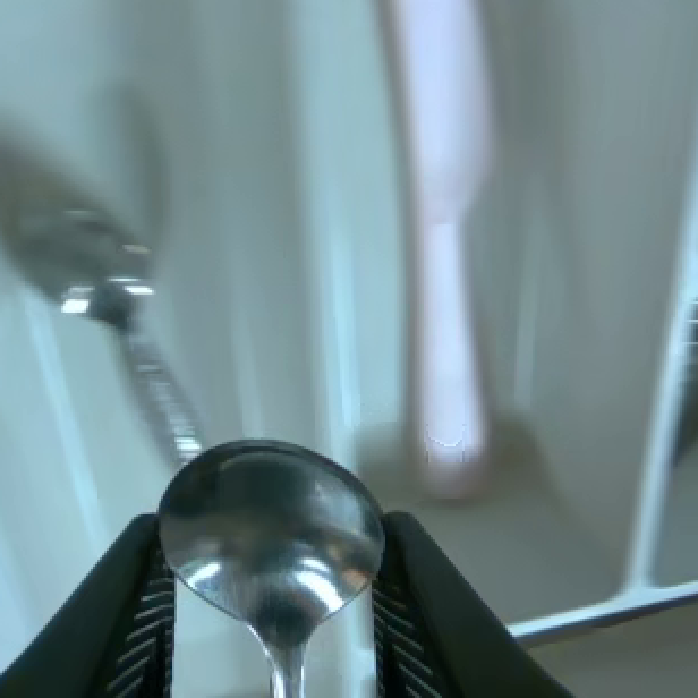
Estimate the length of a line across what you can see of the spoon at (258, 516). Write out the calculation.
Physical span ≈ 2.5 cm
Opposite edges: (207, 453), (334, 610)
Span in pixels = sqrt((334 - 207)^2 + (610 - 453)^2) = 202 px
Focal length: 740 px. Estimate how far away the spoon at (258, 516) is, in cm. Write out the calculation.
Distance from the camera = focal length * physical span / span in pixels = 740 * 2.5 / 202 = 9.2 cm
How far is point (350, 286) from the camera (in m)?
0.199
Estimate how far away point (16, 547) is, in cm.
18.7
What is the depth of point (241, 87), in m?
0.172
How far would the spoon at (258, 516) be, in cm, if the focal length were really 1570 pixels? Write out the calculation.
Distance from the camera = focal length * physical span / span in pixels = 1570 * 2.5 / 202 = 19.4 cm
